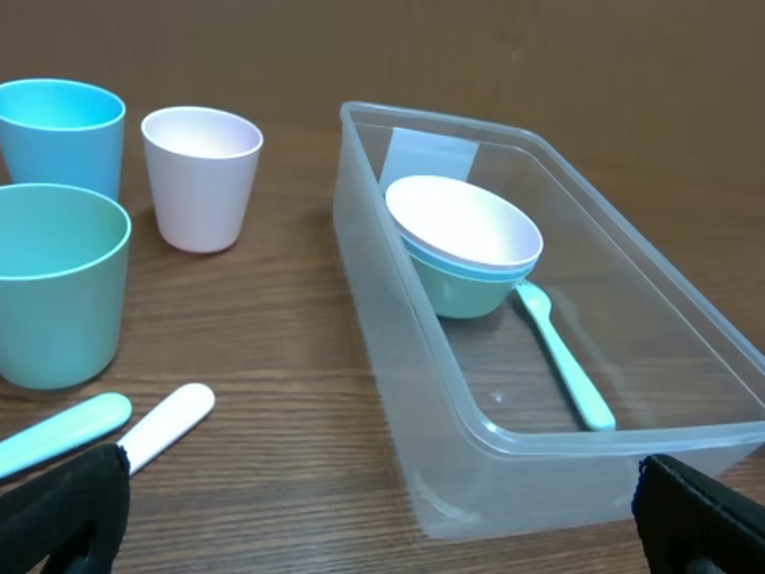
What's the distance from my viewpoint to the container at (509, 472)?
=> 0.198 meters
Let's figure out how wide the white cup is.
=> 0.064 meters
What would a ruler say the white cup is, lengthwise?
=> 0.102 meters
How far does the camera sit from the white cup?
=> 0.371 meters
